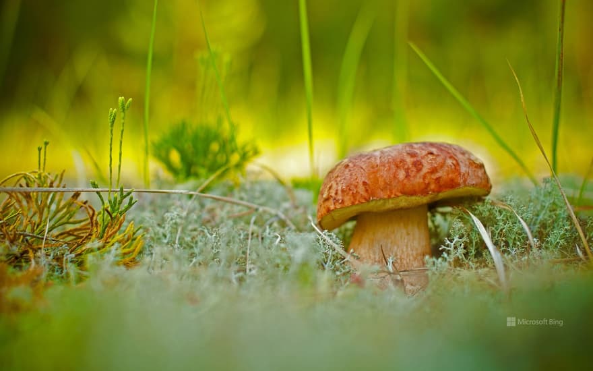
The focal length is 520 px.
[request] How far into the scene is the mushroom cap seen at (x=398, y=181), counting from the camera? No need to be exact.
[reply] I'd say 25 cm.
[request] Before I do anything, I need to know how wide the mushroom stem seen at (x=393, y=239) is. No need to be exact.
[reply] Probably around 4 cm.
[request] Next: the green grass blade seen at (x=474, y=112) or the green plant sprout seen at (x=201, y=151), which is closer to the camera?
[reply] That would be the green grass blade.
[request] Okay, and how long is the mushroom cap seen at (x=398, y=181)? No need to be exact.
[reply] Around 8 cm long.
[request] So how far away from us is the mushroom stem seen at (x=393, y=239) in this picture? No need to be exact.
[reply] It's roughly 29 cm from the lens.
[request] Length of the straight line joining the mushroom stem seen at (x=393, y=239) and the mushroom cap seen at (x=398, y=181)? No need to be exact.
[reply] Approximately 5 cm.
